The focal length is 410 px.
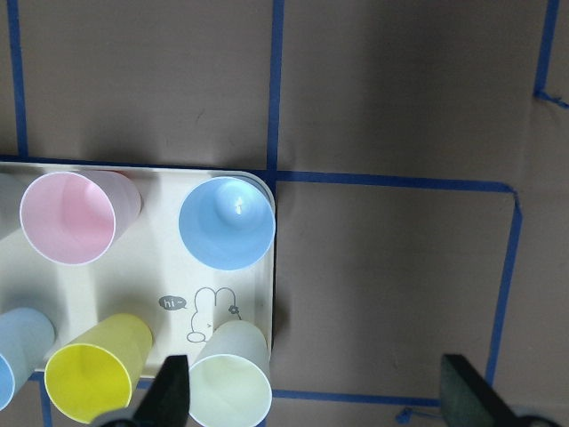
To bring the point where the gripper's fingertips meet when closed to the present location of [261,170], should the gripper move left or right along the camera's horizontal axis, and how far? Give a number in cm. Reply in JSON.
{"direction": "left", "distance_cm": 3.6}

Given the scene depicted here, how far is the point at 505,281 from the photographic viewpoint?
41.3cm

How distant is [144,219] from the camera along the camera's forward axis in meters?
0.41

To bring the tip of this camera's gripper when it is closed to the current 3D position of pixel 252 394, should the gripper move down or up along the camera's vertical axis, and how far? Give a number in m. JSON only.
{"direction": "down", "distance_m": 0.113}

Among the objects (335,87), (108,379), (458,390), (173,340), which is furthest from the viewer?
(173,340)

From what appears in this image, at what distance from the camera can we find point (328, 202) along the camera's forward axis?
40.0 cm

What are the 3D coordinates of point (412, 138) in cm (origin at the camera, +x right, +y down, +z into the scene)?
(11.7, -7.2, 38.5)

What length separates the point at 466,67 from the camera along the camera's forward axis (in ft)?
1.21

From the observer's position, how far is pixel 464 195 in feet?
1.30

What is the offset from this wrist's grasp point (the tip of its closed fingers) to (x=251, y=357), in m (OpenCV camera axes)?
(-0.043, 0.065, 0.195)

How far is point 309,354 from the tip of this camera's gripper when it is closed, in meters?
0.29

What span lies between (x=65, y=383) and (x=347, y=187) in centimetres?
31.4

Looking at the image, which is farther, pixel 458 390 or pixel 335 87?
pixel 335 87

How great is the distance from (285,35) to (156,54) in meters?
0.12

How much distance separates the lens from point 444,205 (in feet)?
1.30

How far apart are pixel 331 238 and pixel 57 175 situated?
246 millimetres

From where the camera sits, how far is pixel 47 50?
374 mm

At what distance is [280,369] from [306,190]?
196 millimetres

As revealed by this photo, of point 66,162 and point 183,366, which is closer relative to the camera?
point 183,366

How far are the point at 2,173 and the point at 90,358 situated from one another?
19.8 centimetres

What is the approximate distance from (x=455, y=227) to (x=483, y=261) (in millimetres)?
47

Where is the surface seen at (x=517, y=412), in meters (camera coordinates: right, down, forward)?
(0.251, 0.214, 0.445)

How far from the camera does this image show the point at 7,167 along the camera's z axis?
1.299 ft

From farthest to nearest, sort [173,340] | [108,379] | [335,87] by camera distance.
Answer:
[173,340] > [108,379] > [335,87]

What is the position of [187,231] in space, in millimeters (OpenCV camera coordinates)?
(-81, 13, 335)

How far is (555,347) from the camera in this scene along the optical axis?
42.8 cm
